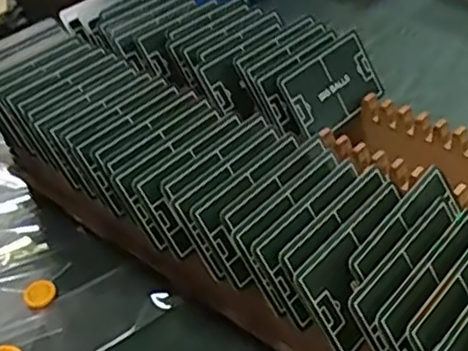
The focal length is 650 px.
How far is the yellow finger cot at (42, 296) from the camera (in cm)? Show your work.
Edge pixels: (22, 294), (57, 294)
Real size ≈ 2.4 cm
Size in the image = 57 - 22 = 35 px
Distance from the camera = focal length * real size / size in the image = 650 * 2.4 / 35 = 44.6 cm
